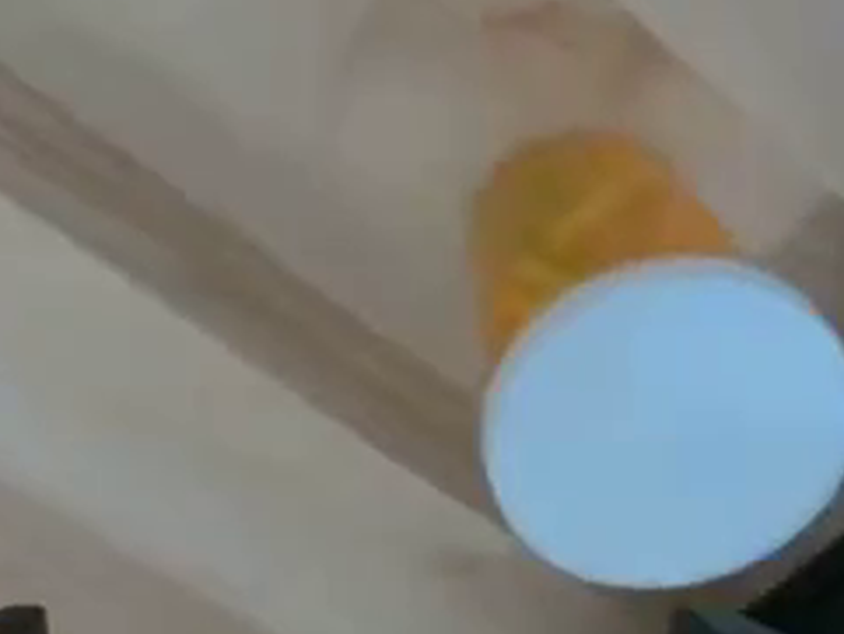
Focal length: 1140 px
- How far should the jaws open to grab the white cap? No need to be exact. Use a full sentence.
- The white cap is approximately 46 millimetres in width.
